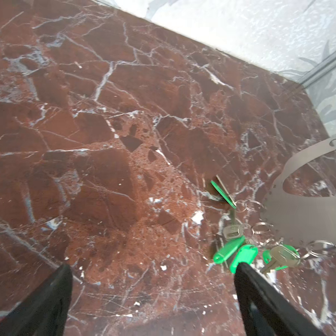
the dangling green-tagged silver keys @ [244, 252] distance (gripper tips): 0.202 metres
